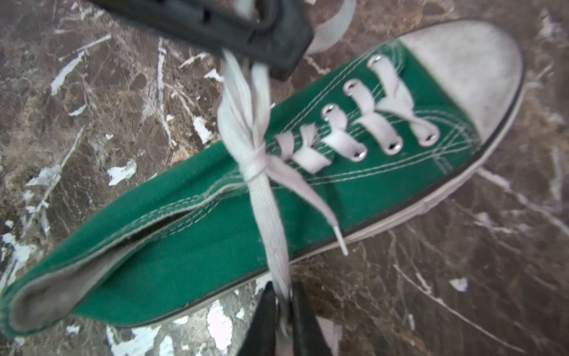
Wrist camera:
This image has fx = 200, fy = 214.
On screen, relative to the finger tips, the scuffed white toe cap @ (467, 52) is higher.
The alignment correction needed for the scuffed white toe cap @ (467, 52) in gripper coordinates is 95 mm right and 96 mm up.
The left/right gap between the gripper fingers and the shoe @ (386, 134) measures 52 mm right.
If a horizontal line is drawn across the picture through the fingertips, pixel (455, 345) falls below it.
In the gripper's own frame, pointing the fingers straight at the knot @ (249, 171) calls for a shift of 13 mm left and 52 mm up.
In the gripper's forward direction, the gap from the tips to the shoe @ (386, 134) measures 34 mm.
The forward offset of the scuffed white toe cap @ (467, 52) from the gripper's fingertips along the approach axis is 55 mm.
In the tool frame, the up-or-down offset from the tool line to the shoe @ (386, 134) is 62 mm up.
